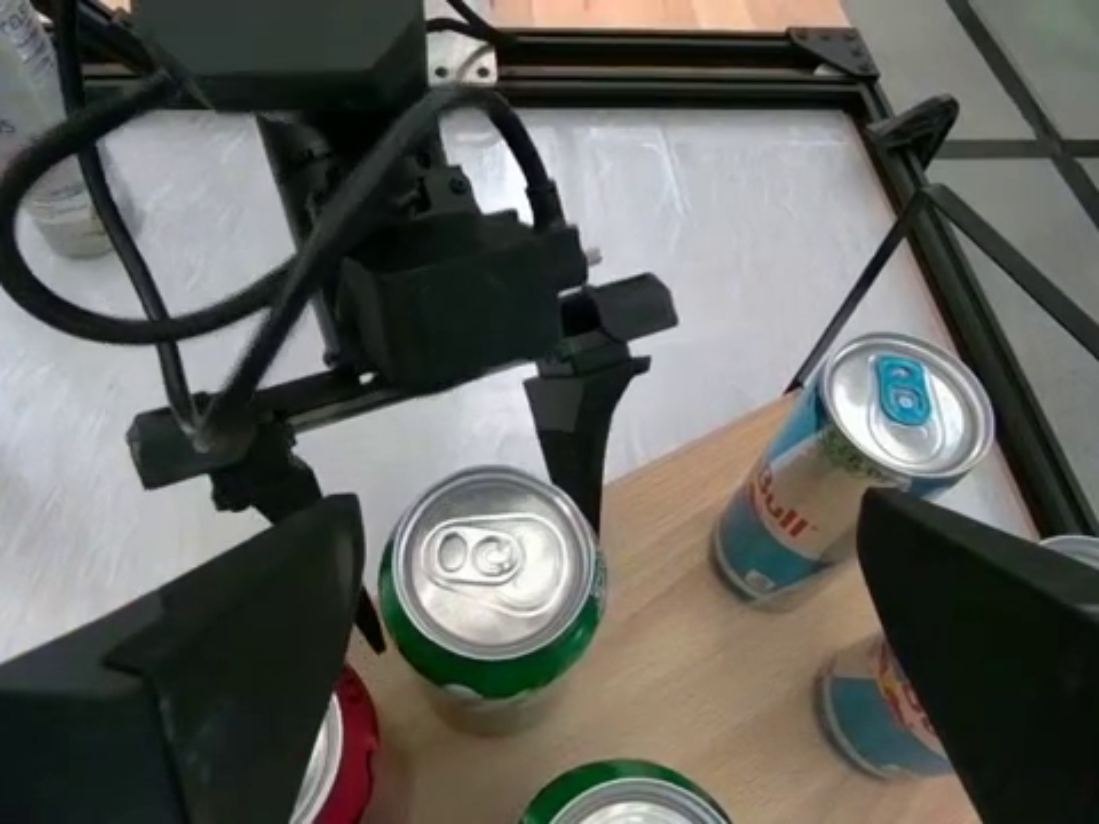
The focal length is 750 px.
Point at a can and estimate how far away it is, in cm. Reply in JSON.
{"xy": [491, 580], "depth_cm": 20.2}
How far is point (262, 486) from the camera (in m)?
0.210
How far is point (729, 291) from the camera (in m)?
0.477
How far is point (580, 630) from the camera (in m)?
0.201
